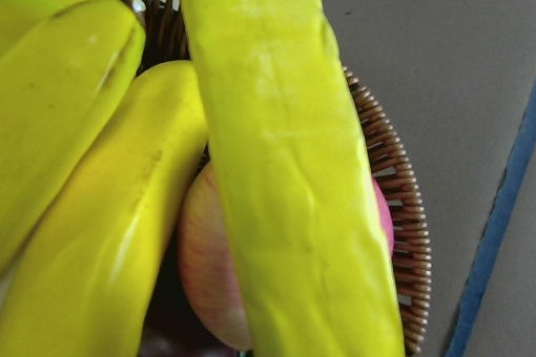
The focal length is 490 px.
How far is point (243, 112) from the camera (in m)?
0.111
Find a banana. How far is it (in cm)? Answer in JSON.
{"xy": [82, 286], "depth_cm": 14.2}
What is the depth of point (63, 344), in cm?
13.7
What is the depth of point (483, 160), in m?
0.248
